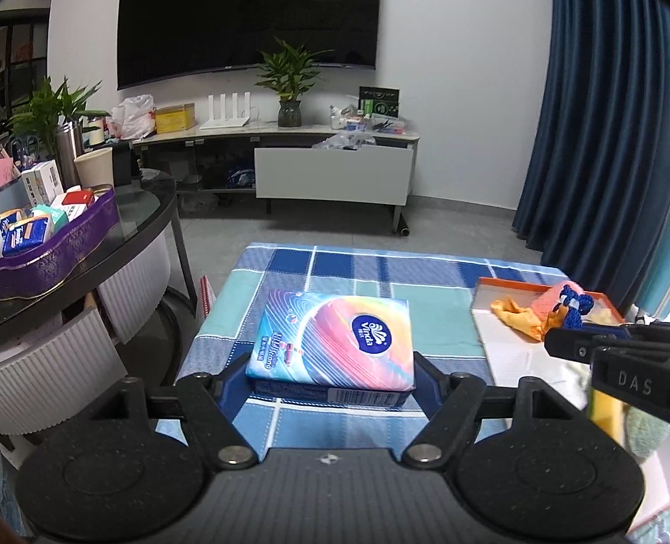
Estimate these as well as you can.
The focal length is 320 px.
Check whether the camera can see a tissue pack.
yes
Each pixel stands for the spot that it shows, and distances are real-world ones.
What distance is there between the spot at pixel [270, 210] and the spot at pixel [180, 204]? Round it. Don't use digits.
forty-seven centimetres
